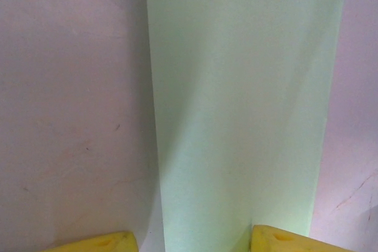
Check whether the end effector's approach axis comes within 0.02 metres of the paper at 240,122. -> no
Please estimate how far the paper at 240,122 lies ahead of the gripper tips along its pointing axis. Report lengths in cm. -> around 2.1 centimetres
